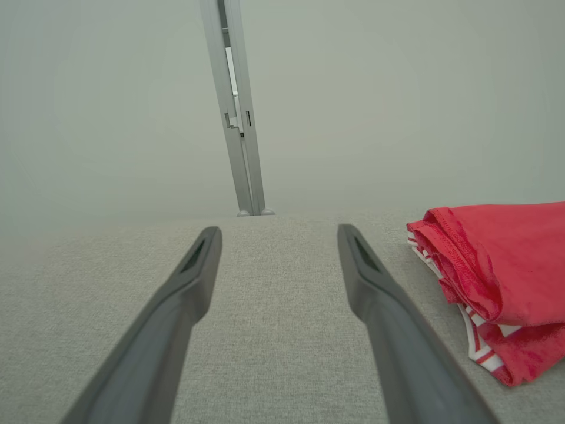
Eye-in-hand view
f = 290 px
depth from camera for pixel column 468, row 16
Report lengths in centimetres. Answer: 58.5 centimetres
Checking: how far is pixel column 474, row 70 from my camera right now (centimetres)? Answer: 62.6 centimetres
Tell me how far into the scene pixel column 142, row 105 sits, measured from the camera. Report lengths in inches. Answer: 27.6 inches
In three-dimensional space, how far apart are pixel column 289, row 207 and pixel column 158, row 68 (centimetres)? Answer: 47.1 centimetres
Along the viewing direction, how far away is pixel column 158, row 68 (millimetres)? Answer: 662 millimetres
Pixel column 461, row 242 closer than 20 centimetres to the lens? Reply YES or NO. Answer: NO
